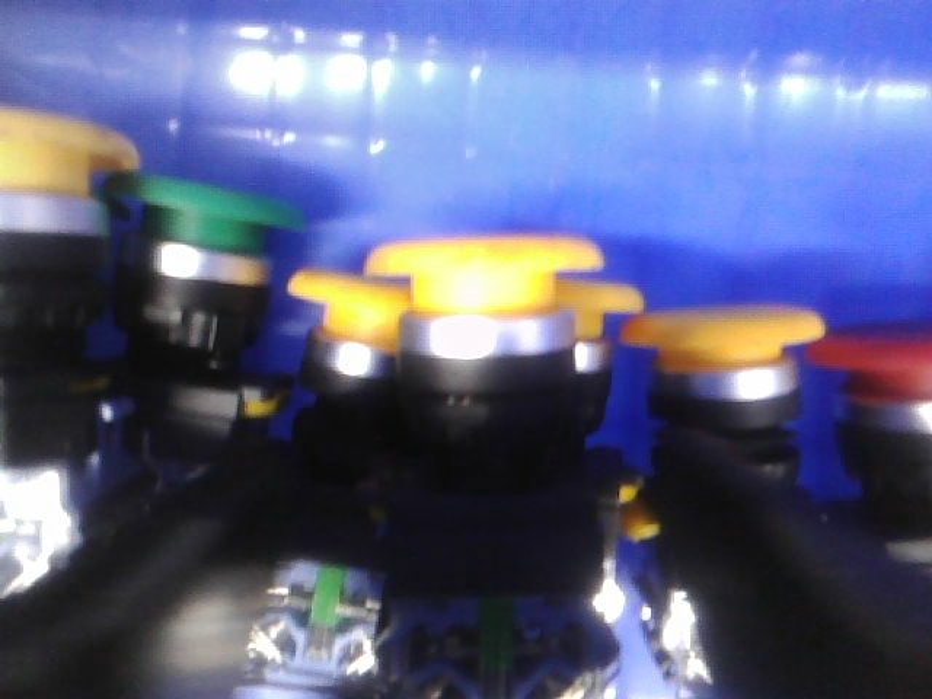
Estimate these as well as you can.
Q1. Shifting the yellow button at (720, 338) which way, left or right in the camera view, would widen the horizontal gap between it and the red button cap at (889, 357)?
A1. Left

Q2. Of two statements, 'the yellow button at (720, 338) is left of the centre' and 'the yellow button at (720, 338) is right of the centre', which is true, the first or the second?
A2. The second

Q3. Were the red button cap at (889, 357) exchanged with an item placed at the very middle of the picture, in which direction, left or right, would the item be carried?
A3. Right

